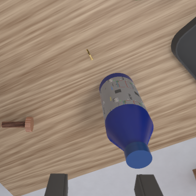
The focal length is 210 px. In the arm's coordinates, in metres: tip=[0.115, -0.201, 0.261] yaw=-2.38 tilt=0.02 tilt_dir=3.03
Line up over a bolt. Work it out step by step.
Bolt: at (89, 54)
Going straight down, the gripper lands at: (86, 37)
Gap right in the image ~ 0.006 m
Gap up in the image ~ -0.029 m
Image right, in the arm's axes = (cos(yaw), sin(yaw)) = (cos(-2.38), sin(-2.38)) = (-0.724, -0.690)
Image up, in the arm's axes = (-sin(yaw), cos(yaw)) = (0.690, -0.724)
Move = gap right * image right + gap up * image up = 0.006 * (-0.724, -0.690) + (-0.029) * (0.690, -0.724) = (-0.024, 0.017) m
Goal = tip + move = (0.115, -0.201) + (-0.024, 0.017) = (0.091, -0.184) m
Distance to move = sqrt((-0.024)**2 + 0.017**2) = 0.029 m
Lined up before the move (within 0.02 m)? 0.029 >= 0.02, so no
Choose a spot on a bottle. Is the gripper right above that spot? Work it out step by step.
Bottle: at (126, 119)
Going straight down, the gripper lands at: (86, 37)
Gap right in the image ~ 0.049 m
Gap up in the image ~ -0.070 m
Image right, in the arm's axes = (cos(yaw), sin(yaw)) = (cos(-2.38), sin(-2.38)) = (-0.724, -0.690)
Image up, in the arm's axes = (-sin(yaw), cos(yaw)) = (0.690, -0.724)
Move = gap right * image right + gap up * image up = 0.049 * (-0.724, -0.690) + (-0.070) * (0.690, -0.724) = (-0.084, 0.017) m
Goal = tip + move = (0.115, -0.201) + (-0.084, 0.017) = (0.031, -0.184) m
Distance to move = sqrt((-0.084)**2 + 0.017**2) = 0.086 m
Lined up (within 0.02 m)? 0.086 >= 0.02, so no
